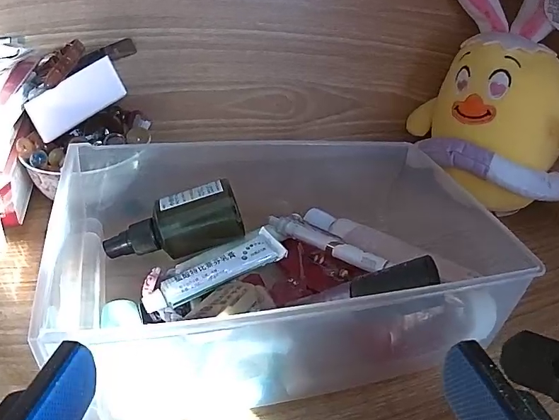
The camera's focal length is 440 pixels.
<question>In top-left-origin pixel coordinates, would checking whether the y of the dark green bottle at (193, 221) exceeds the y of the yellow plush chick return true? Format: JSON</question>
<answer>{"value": "yes"}</answer>
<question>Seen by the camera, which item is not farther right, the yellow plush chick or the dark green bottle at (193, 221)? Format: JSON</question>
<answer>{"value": "the dark green bottle"}</answer>
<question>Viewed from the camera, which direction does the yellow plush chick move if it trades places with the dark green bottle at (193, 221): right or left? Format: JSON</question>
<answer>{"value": "left"}</answer>
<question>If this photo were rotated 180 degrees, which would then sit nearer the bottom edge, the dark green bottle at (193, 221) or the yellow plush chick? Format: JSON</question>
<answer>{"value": "the yellow plush chick"}</answer>
